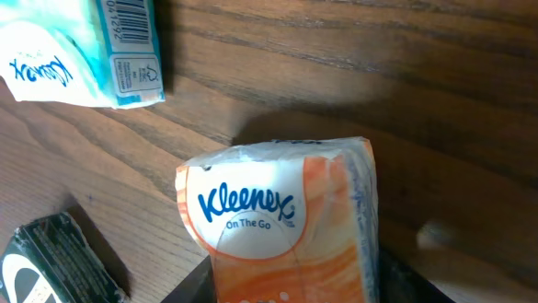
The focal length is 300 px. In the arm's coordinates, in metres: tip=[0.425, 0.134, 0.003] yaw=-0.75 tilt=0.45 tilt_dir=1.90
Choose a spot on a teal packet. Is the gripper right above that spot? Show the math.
Teal packet: pixel (80, 59)
Where the gripper would land: (290, 274)
Gap right in the image ~ -0.060 m
Gap up in the image ~ 0.066 m
Image right, in the arm's axes = (cos(yaw), sin(yaw)) = (cos(-0.75), sin(-0.75)) = (0.732, -0.682)
Image up, in the arm's axes = (-sin(yaw), cos(yaw)) = (0.682, 0.732)
Move = gap right * image right + gap up * image up = -0.060 * (0.732, -0.682) + 0.066 * (0.682, 0.732) = (0.001, 0.089) m
New position = tip + move = (0.425, 0.134) + (0.001, 0.089) = (0.426, 0.223) m
Length of the move = sqrt(0.001**2 + 0.089**2) = 0.089 m
Lined up (within 0.02 m)? 0.089 >= 0.02, so no
